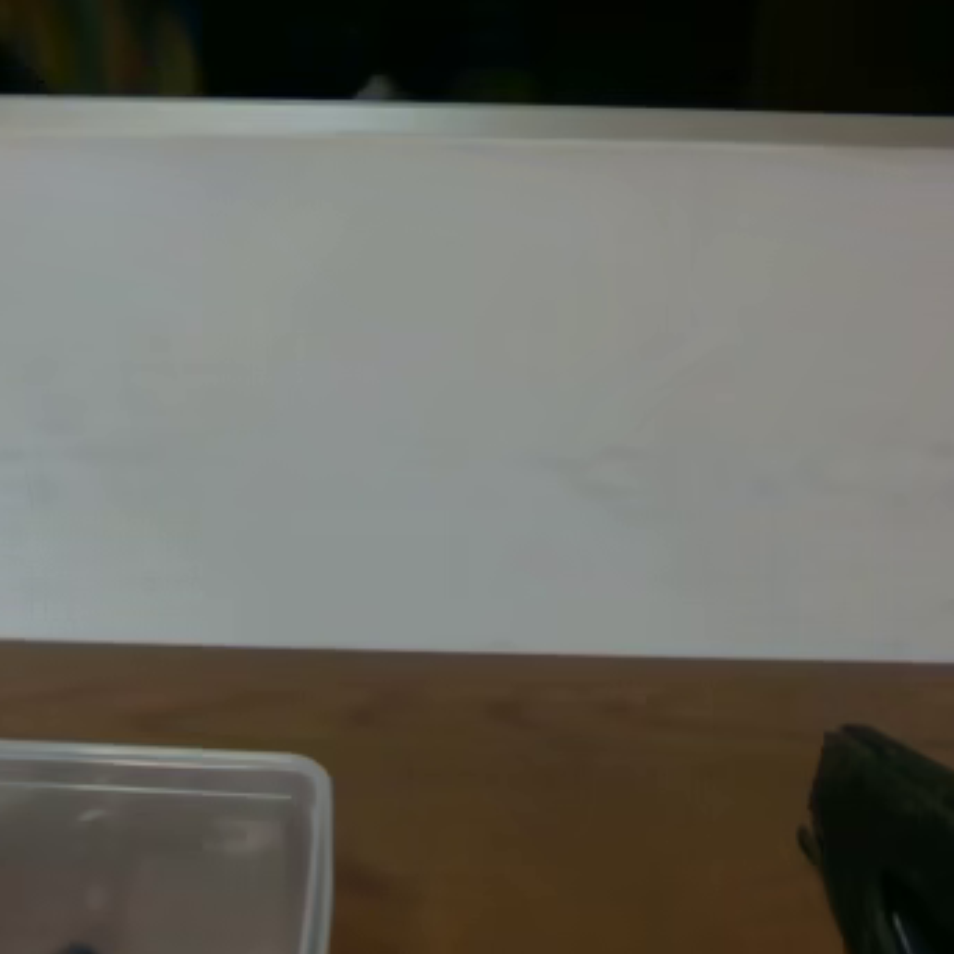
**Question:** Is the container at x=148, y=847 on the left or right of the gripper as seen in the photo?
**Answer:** left

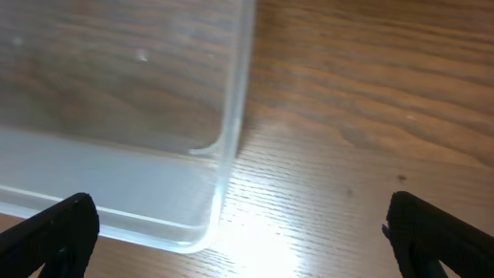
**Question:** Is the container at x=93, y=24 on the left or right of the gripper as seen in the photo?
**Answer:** left

